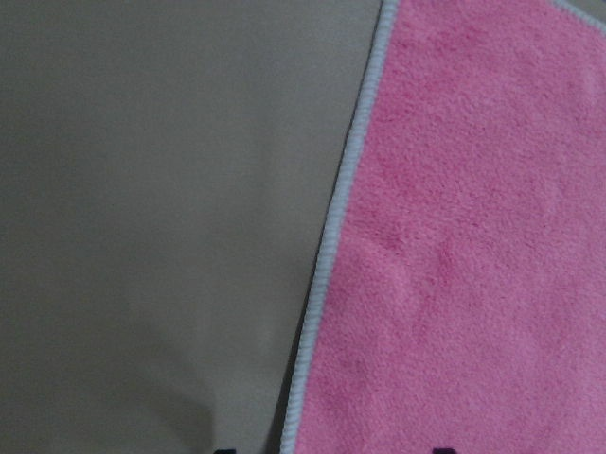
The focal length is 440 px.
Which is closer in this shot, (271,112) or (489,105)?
(271,112)

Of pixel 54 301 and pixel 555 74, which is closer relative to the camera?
pixel 54 301

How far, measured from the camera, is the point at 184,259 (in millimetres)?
155

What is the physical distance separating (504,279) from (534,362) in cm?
4.4

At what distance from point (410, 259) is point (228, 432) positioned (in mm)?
97

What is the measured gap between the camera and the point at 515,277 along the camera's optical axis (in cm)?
19.8

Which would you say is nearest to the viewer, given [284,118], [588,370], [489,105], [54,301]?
[54,301]

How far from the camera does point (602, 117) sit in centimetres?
21.1

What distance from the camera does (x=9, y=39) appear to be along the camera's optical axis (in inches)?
5.32

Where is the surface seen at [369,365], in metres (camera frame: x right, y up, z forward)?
(0.027, -0.055, 0.176)

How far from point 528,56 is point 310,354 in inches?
6.35

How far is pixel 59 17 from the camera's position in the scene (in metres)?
0.14

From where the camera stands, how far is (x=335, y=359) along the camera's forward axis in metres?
0.17

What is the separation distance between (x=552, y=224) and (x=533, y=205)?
0.01 metres

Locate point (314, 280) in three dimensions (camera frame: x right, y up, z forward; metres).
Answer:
(0.005, -0.020, 0.169)

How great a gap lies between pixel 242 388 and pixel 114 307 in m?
0.06

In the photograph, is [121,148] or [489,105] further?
[489,105]

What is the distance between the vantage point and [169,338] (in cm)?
15.5

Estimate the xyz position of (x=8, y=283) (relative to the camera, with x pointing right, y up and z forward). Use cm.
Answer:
(-9.3, -1.7, 13.8)

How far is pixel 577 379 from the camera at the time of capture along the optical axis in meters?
0.21

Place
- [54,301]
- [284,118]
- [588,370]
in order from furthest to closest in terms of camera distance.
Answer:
[588,370] > [284,118] > [54,301]

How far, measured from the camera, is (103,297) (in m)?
0.15

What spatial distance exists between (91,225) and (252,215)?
5.4cm
